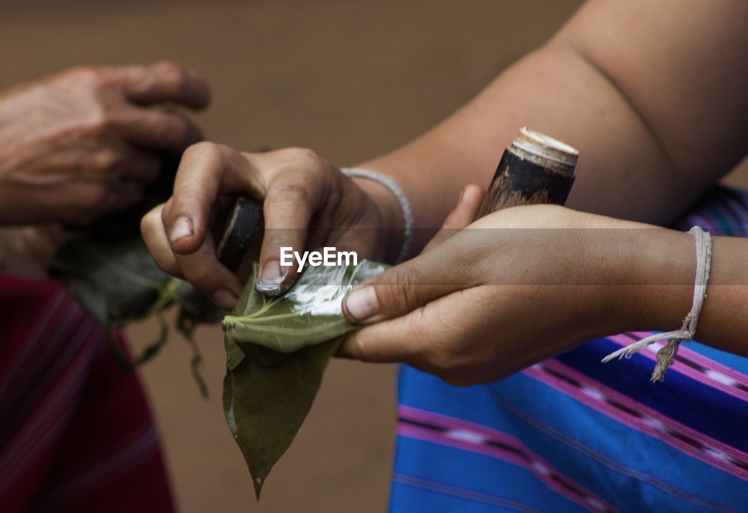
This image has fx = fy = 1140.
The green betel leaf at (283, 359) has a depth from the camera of fifty-three centimetres.
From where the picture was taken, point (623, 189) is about sixty-one centimetres away.
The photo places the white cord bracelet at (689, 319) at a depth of forty-eight centimetres.
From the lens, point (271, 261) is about fifty-three centimetres away.
